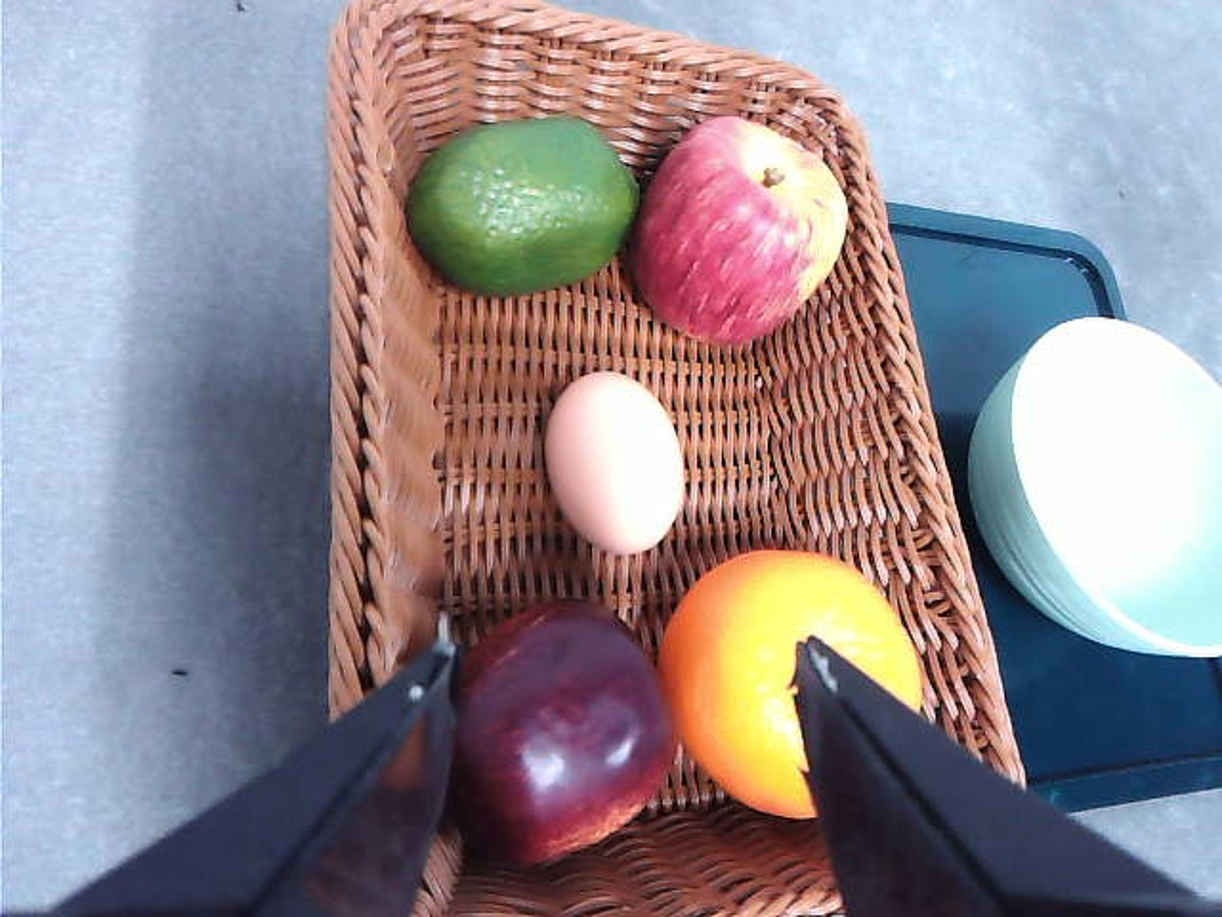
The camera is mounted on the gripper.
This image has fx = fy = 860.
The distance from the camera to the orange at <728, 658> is 24.5 centimetres.
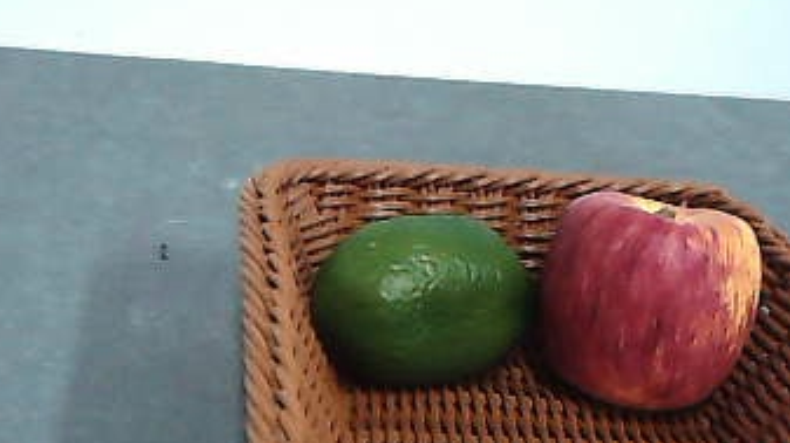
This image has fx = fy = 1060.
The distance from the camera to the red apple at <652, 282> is 33.4 centimetres.
